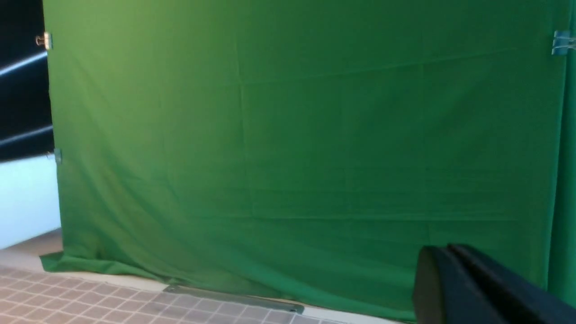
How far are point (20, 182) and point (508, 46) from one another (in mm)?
1168

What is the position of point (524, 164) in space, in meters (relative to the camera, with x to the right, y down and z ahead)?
(0.354, -0.008, 0.636)

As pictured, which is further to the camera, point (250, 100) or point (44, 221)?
point (44, 221)

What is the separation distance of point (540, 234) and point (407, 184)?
215mm

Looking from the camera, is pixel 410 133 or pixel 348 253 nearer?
pixel 410 133

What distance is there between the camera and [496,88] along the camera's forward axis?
2.087ft

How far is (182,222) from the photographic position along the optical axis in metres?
0.863

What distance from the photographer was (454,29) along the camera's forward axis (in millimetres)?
646

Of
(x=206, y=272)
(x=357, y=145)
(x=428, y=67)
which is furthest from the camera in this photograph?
(x=206, y=272)

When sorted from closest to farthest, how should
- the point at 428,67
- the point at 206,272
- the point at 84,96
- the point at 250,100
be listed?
the point at 428,67 < the point at 250,100 < the point at 206,272 < the point at 84,96

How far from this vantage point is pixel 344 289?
75.7 cm

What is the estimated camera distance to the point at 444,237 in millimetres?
691

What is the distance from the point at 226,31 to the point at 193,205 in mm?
355

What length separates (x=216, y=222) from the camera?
32.87 inches

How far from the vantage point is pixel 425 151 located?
2.242ft

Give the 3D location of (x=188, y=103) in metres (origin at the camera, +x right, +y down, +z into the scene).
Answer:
(-0.217, -0.134, 0.825)

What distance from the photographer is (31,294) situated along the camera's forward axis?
832 mm

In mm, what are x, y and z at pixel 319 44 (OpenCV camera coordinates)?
(40, -220, 719)

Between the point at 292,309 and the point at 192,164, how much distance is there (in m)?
0.350

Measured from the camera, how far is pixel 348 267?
29.58 inches

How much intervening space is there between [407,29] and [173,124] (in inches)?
19.26

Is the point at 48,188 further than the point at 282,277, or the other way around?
the point at 48,188

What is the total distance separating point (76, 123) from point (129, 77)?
18.5 centimetres
